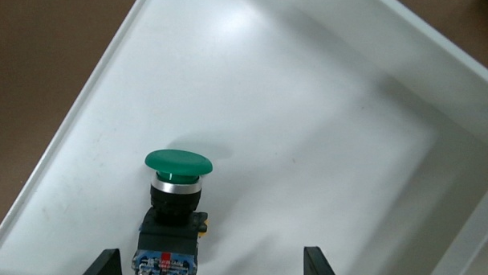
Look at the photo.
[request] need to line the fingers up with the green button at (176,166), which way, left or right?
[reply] Left.
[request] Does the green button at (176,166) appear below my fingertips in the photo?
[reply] No.
